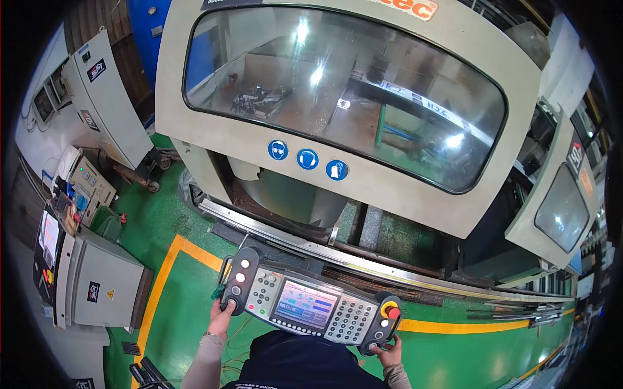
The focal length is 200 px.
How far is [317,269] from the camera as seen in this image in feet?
3.03

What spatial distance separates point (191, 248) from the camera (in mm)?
1436

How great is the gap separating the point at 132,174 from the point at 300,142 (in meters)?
2.20

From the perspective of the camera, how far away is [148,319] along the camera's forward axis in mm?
1101

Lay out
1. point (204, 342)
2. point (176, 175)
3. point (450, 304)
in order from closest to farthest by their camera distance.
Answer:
point (204, 342) < point (450, 304) < point (176, 175)

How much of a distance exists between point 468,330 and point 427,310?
654 mm

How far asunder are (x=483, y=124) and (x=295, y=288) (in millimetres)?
1956

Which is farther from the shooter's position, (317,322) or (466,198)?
(317,322)

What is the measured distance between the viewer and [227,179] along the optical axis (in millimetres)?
1130

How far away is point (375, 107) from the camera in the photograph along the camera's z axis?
0.63m

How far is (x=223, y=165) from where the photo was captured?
105.0cm

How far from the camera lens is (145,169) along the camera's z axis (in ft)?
4.59

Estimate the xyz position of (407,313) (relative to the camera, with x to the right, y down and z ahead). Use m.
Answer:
(0.767, 0.993, 1.357)

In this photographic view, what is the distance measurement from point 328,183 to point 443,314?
1.94m

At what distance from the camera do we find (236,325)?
117.2 centimetres

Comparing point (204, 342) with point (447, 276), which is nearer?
point (204, 342)

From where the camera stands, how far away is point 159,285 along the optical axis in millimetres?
1247

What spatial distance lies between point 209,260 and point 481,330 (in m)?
2.83

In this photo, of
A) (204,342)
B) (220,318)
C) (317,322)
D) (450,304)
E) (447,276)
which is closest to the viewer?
(204,342)

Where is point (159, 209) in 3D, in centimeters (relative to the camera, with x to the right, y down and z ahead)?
(-162.3, 13.7, 158.9)

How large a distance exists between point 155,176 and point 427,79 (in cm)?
337.1

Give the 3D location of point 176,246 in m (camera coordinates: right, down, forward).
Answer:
(-1.262, 0.451, 1.433)

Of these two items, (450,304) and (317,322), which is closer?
(317,322)
